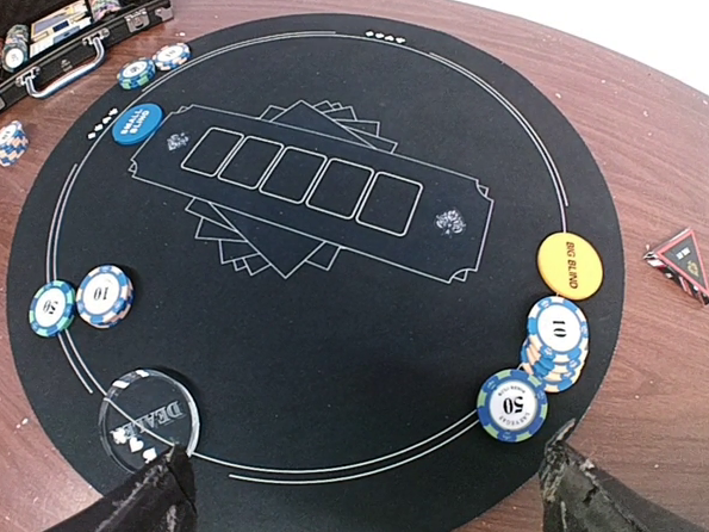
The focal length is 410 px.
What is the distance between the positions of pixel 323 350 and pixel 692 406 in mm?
252

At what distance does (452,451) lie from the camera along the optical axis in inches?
7.57

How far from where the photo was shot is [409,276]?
0.24 m

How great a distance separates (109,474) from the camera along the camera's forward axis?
17.9cm

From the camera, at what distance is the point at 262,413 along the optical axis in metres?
0.20

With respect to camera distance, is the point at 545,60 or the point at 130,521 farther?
the point at 545,60

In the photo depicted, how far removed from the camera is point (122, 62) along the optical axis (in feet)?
1.19

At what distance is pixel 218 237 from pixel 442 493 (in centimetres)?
20.1

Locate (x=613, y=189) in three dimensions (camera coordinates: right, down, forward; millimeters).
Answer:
(210, -62, 279)

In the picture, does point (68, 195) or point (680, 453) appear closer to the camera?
point (680, 453)

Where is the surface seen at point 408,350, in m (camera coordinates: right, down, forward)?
(0.029, 0.046, 0.219)

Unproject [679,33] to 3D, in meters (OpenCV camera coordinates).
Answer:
(0.409, -0.289, 0.333)

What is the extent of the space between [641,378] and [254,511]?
24.3 centimetres

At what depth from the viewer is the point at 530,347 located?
20.9 centimetres

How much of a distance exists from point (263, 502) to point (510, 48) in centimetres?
45.6

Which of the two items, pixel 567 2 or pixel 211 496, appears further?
pixel 567 2

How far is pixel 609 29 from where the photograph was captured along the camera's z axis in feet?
1.23

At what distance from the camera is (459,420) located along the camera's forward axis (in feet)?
0.66

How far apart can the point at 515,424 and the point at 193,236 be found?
225mm

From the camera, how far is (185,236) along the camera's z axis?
0.25 m

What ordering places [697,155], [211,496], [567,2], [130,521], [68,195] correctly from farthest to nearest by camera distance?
[567,2]
[697,155]
[68,195]
[211,496]
[130,521]

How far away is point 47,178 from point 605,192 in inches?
18.57

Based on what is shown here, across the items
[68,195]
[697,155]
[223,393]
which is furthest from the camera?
[697,155]
